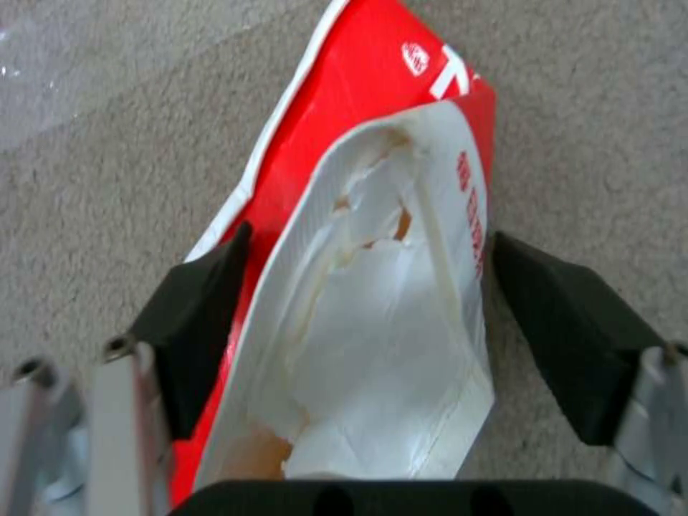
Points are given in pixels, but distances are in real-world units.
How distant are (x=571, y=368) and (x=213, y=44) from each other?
0.156 m

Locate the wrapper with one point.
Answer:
[372,301]

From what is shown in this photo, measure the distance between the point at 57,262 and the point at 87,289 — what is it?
0.016 meters

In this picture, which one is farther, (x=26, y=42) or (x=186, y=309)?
(x=26, y=42)

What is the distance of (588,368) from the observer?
85mm

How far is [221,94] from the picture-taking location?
5.73 inches

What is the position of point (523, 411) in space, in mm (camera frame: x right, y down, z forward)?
(62, 40, 121)

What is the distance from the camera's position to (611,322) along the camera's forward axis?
0.277ft

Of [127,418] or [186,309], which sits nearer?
[127,418]

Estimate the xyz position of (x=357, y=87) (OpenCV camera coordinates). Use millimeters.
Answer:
(5, -46, 128)

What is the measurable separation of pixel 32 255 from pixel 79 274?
21 millimetres

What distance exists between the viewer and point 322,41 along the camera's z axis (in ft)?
0.433

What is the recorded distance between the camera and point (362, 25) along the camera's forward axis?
130 millimetres

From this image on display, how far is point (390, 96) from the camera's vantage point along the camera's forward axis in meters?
0.124

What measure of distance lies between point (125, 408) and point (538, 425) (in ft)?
0.401

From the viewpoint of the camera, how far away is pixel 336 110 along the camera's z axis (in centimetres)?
13.0

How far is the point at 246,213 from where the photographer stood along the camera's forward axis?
0.136 metres

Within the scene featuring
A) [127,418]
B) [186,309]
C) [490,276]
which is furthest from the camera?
[490,276]
